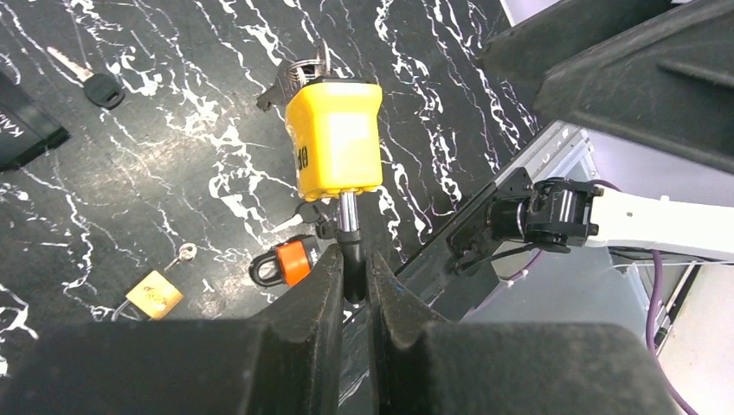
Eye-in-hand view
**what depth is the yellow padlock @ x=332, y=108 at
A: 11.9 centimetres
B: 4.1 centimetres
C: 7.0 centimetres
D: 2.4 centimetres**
A: 11.9 centimetres

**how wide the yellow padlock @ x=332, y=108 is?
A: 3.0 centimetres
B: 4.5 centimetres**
A: 3.0 centimetres

